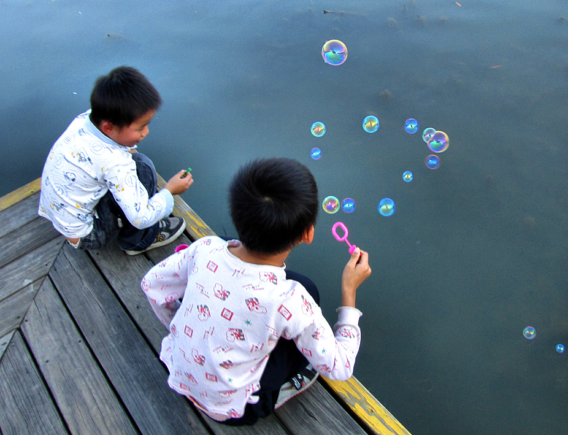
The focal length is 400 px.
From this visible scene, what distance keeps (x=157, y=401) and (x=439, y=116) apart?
222 centimetres

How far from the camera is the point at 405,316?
1.83 meters

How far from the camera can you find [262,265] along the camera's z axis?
944mm

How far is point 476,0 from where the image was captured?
3305 mm

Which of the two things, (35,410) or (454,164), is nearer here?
(35,410)

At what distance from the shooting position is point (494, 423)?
1521 millimetres

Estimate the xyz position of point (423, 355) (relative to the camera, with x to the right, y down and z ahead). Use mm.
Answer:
(599, 591, 1717)

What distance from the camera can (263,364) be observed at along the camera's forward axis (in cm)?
109

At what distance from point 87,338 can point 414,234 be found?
1.56 m

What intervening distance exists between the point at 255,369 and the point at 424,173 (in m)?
1.64

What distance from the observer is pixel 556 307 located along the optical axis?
1.77 meters

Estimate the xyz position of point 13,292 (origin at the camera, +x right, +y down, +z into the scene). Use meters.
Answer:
(-1.14, 0.32, 1.71)

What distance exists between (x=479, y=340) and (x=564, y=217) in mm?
861

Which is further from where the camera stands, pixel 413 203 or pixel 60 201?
pixel 413 203

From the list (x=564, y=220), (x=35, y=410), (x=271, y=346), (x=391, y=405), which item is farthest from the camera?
(x=564, y=220)

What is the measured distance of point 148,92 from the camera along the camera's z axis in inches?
59.1

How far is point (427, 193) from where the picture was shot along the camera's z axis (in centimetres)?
220

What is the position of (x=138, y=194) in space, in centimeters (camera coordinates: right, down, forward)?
(-56, -9, 155)

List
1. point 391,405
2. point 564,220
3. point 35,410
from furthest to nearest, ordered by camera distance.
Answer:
point 564,220, point 391,405, point 35,410

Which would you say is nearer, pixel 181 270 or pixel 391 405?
pixel 181 270

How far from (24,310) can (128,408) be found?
0.66 m

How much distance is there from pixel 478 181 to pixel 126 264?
188cm

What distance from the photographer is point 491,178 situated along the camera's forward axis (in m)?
2.22
